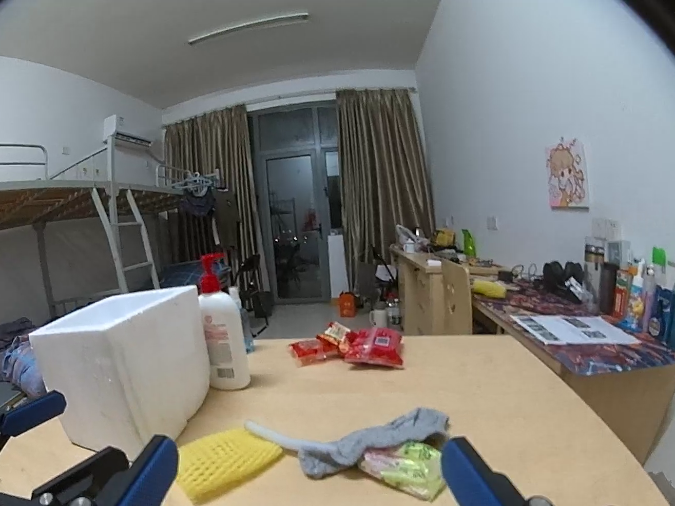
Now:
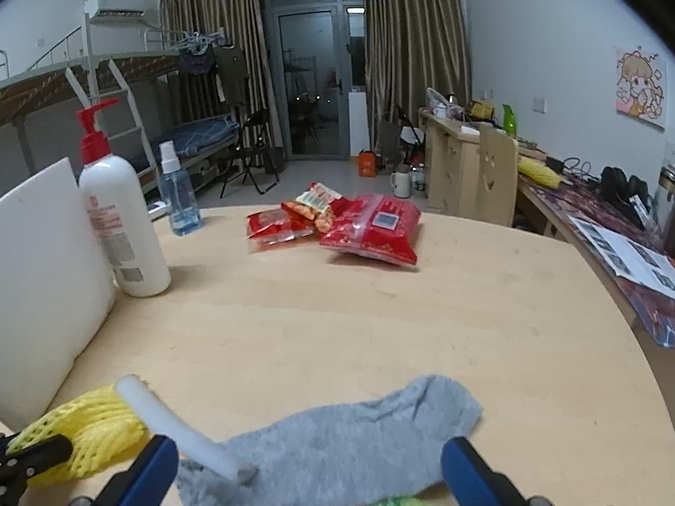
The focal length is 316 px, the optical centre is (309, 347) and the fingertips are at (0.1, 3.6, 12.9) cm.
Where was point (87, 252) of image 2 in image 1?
[201, 351]
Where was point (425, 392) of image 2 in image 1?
[417, 415]
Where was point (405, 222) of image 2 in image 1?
[394, 341]
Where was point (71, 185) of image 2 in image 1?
[197, 303]
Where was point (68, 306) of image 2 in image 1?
[188, 383]
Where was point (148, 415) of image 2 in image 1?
[272, 437]
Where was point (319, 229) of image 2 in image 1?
[341, 350]
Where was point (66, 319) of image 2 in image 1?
[186, 392]
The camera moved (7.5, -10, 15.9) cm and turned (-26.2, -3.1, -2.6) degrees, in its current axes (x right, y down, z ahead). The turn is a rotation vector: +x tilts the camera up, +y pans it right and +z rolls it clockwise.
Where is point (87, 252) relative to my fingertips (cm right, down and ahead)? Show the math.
In image 1: (201, 351)
Lens distortion: too large to triangulate
Depth by eye ≈ 21.9 cm
Right of the camera ≈ -19.7 cm
Down from the camera ≈ -8.4 cm
From the fingertips = (right, down, depth) − fingertips = (-19.7, -8.4, 21.9) − (0.1, 3.6, 12.9) = (-19.8, -12.0, 9.0) cm
Is that point where the fingertips would close? no
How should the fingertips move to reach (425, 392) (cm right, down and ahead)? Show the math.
In image 1: (417, 415)
Lens distortion: small
Corrected for the turn = (417, 415) rotated by (26.2, 3.1, 2.6) degrees = (437, 273)
Parallax in y = 273 − 392 = -119 px
Pixels from centre = 273 − 347 = -74 px
Depth = (focal length × move down − pixels from centre × move ahead) / parallax = (316 × (-10) − (-74) × 15.9) / (-119) = (-3160 − (-1176.6)) / (-119) = -1983.4 / (-119) = 16.7 cm
Right of the camera ≈ 6.5 cm
Down from the camera ≈ 2.5 cm
From the fingertips = (right, down, depth) − fingertips = (6.5, 2.5, 16.7) − (0.1, 3.6, 12.9) = (6.4, -1.1, 3.8) cm
Is that point where the fingertips would close? no
